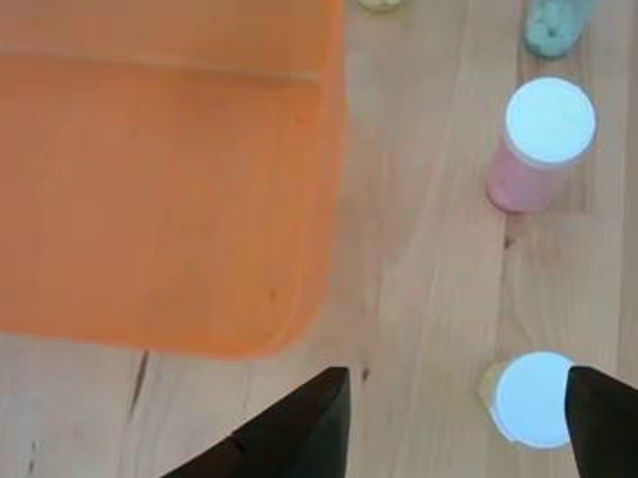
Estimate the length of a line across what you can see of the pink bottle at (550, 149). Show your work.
Physical size ≈ 2.3 cm
Edge pixels: (502, 136), (579, 158)
Size in the image = √((579 − 502)² + (158 − 136)²) = 80 px
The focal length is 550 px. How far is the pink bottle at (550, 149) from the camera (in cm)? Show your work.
Depth = focal length × physical size / size in the image = 550 × 2.3 / 80 = 15.8 cm
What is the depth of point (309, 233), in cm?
22.3
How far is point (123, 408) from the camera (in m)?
0.217
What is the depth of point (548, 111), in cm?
16.3
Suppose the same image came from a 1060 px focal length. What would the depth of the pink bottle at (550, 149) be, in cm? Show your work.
Depth = focal length × physical size / size in the image = 1060 × 2.3 / 80 = 30.5 cm
